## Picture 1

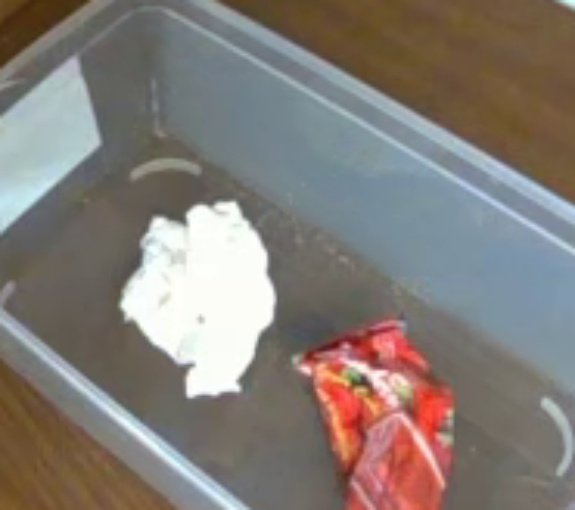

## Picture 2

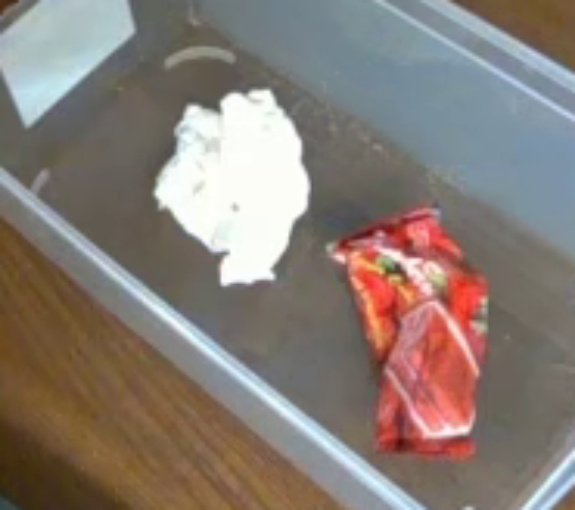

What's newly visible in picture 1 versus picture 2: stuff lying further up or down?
up
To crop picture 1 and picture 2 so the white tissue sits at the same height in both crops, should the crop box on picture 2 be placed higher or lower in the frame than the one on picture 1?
higher
